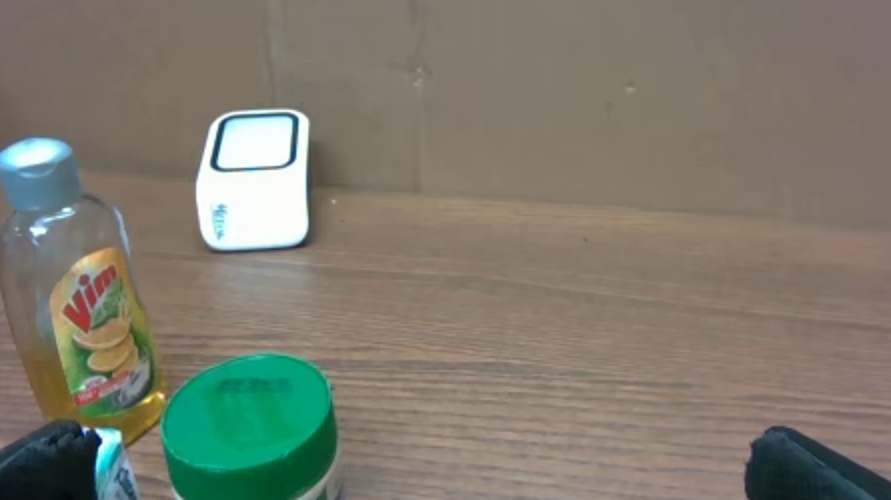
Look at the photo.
**Question:** If I want to set a napkin beside the bottle at pixel (x=73, y=305) on the side away from the jar, which side of the bottle at pixel (x=73, y=305) is that in the image, right or left?
**Answer:** Left

**Question:** As the wrist camera sees it, which direction, right or left, takes the gripper away from contact with the jar?
**Answer:** Right

